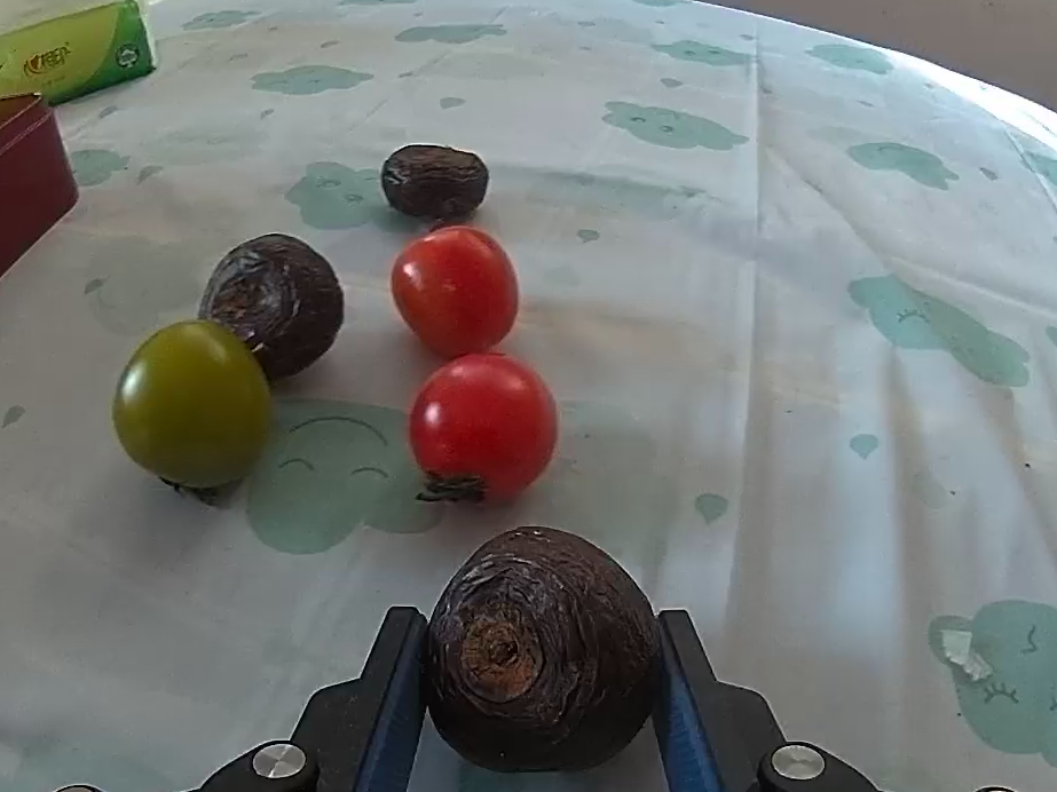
Question: The dark brown wrinkled fruit at (541, 663) width? A rough figure will do.
Answer: 37 mm

Question: I want to know how far the green tomato at (191, 403) is from the dark brown wrinkled fruit at (541, 663). A rough figure will do.
Answer: 87 mm

